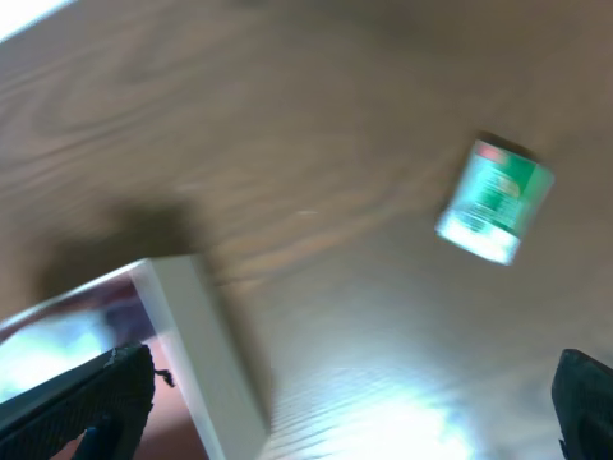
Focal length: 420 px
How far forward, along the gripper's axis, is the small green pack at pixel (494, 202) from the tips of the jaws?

24.9 centimeters along the approach axis.

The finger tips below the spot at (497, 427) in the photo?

No.

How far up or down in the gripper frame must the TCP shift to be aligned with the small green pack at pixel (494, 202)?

It's 5.1 centimeters down in the gripper's frame.

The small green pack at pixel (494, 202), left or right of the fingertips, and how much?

From here, 11.9 centimeters right.

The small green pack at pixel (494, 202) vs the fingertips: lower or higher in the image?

In the image, the small green pack at pixel (494, 202) appears higher than the fingertips.

